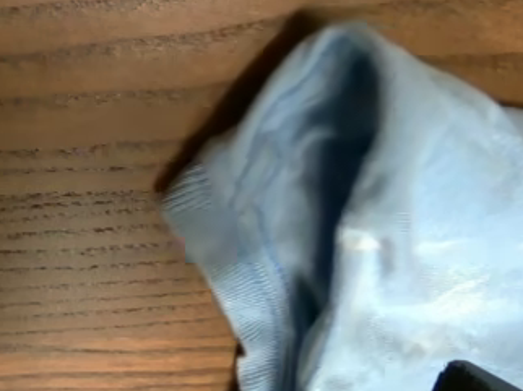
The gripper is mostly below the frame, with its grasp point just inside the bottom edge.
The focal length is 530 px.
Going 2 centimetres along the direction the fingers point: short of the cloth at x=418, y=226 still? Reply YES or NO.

YES

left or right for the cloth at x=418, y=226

right

